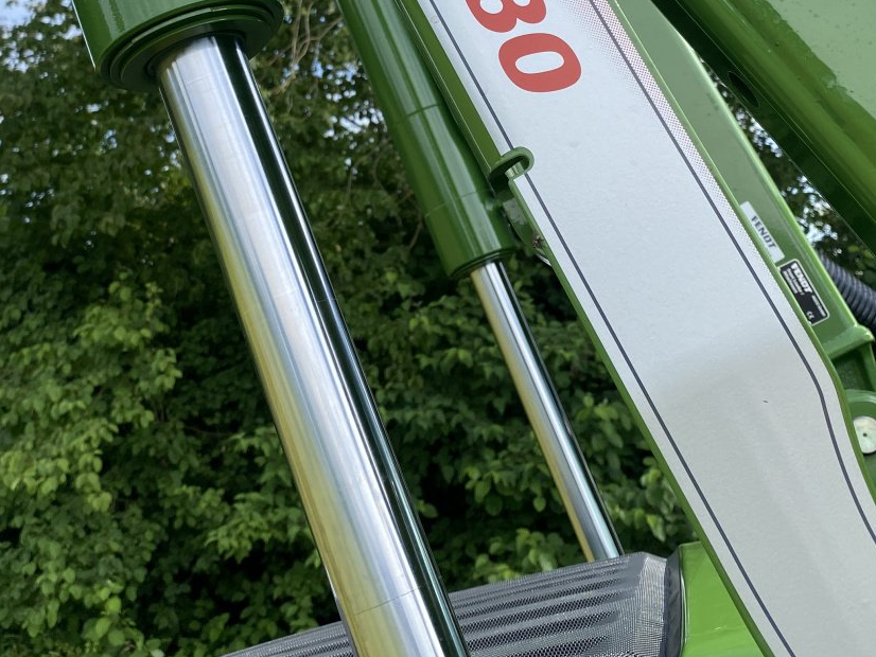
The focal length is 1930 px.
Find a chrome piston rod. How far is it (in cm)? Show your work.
Location: (545, 412)
Edge pixels: (484, 264), (606, 558)
Apparent size = √((606 − 484)² + (558 − 264)²) = 318 px
Actual size ≈ 42.0 cm
Depth = focal length × actual size / apparent size = 1930 × 42.0 / 318 = 254.9 cm
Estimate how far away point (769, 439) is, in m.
1.589
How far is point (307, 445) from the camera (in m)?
1.661
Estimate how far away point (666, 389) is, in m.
1.599
